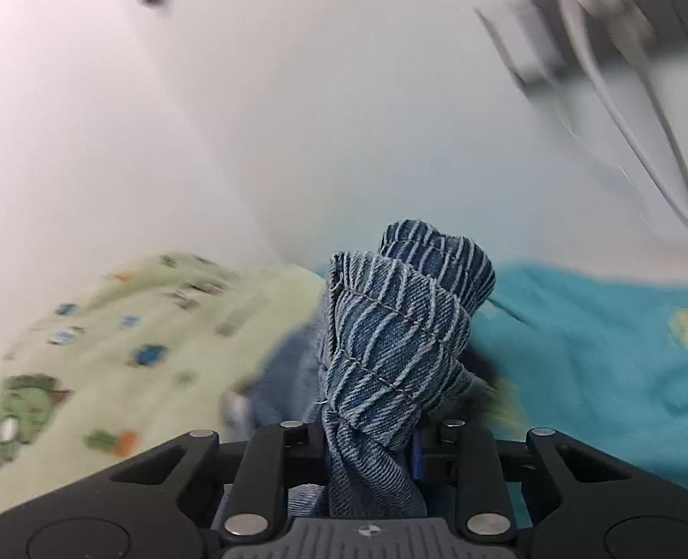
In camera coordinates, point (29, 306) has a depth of 35 inches.
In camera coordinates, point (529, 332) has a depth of 11 inches.
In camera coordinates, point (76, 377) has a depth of 21 inches.
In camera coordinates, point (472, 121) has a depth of 16 inches.
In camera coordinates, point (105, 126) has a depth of 38 inches.
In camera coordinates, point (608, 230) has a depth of 13 inches.
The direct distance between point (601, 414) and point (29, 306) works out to 48 inches.
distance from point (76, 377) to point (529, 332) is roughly 25 inches
